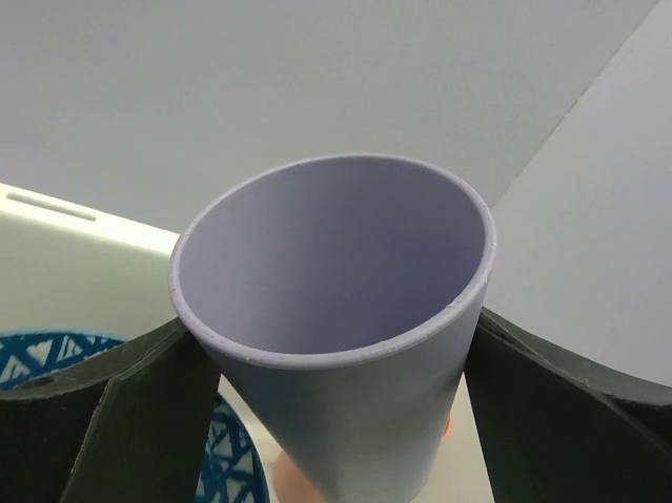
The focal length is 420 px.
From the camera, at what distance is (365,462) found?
11.8 cm

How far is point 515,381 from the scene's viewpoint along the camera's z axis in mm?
96

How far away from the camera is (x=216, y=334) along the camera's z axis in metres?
0.088

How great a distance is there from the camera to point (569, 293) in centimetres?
35.3

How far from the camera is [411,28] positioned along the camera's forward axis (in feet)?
0.890

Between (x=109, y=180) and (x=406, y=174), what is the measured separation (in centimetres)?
20.3

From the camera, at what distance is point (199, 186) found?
28.1 cm

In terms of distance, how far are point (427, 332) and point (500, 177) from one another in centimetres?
36.1

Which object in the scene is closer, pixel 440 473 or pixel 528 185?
pixel 440 473

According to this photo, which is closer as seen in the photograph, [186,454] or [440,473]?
[186,454]

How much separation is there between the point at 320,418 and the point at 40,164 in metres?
0.232

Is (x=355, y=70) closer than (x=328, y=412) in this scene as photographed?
No

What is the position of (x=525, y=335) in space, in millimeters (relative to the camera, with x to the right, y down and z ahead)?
(48, 21, 104)

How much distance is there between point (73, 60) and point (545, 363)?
24.9 cm

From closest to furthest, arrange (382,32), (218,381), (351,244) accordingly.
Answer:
(218,381) → (351,244) → (382,32)

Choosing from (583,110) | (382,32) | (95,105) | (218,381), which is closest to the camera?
(218,381)

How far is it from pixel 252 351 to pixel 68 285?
181 millimetres

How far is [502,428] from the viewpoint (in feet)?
0.339

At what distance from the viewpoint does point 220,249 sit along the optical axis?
129mm

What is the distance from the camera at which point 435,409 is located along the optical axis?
0.113 meters

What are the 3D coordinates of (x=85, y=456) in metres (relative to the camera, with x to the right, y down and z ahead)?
(-0.041, 0.034, 0.068)

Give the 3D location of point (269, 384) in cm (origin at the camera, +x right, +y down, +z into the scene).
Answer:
(-1.4, 2.8, 8.7)

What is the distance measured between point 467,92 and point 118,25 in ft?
0.789
